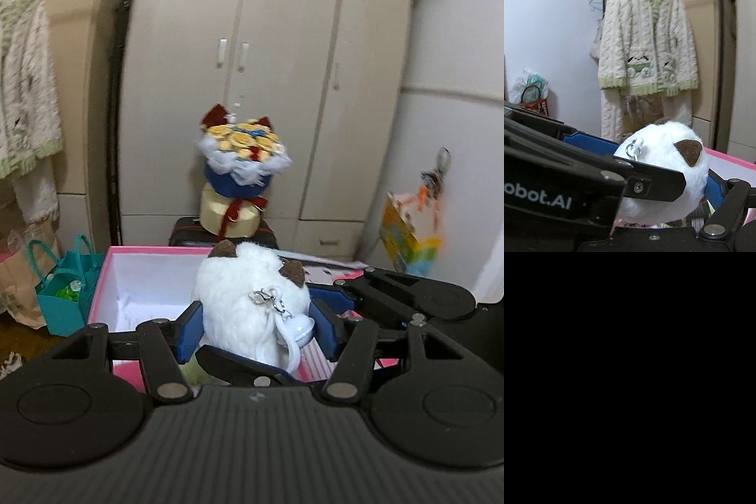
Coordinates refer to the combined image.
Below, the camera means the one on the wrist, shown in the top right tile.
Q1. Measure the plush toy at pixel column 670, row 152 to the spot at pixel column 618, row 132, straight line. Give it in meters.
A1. 0.954 m

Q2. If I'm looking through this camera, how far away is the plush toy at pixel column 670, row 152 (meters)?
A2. 0.126 m

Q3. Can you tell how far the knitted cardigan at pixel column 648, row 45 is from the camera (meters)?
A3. 0.937 m

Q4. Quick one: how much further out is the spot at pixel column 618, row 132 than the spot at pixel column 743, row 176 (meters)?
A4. 0.757 m

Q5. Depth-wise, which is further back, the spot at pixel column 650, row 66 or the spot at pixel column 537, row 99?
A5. the spot at pixel column 537, row 99

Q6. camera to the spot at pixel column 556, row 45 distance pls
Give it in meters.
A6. 1.291 m

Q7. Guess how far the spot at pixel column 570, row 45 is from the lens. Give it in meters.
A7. 1.342 m

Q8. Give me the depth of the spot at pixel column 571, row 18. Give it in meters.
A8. 1.282 m

